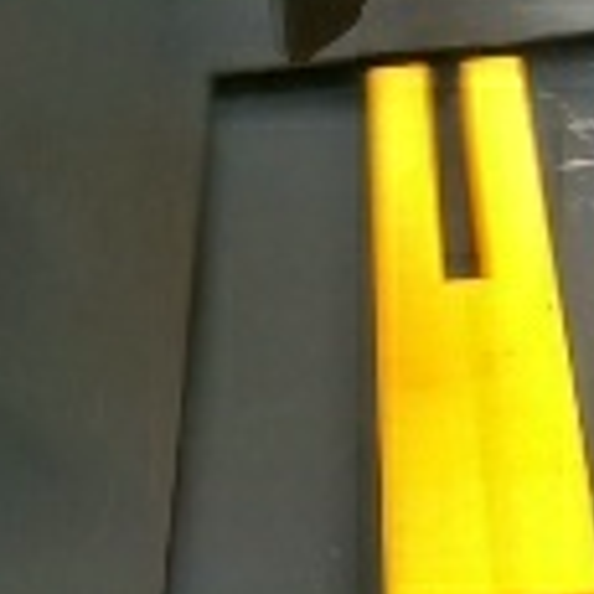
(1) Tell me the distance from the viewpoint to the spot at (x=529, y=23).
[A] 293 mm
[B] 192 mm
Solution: A
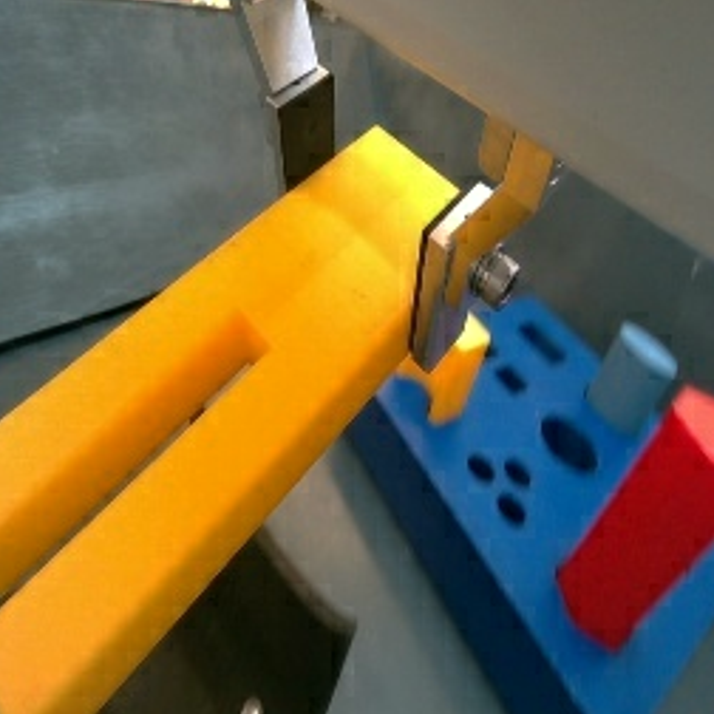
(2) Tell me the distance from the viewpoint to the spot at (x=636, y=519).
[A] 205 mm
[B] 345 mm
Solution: A
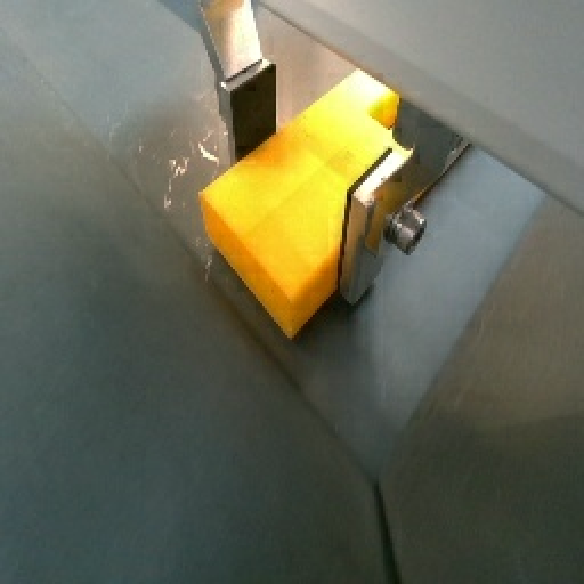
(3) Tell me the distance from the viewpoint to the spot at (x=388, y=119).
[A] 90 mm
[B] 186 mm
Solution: B
